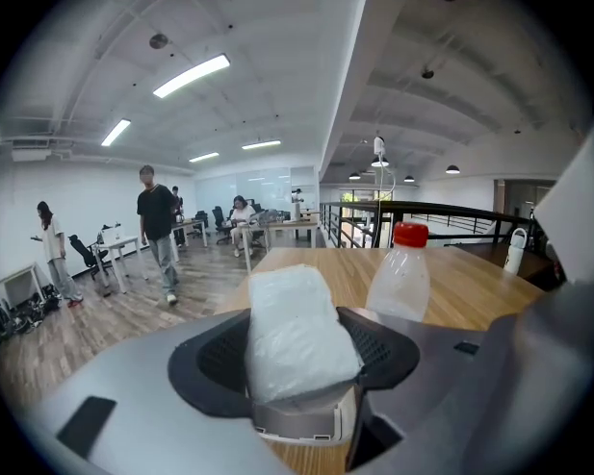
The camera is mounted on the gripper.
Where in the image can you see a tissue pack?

(294,329)

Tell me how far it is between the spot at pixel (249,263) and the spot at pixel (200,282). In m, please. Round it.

0.8 metres

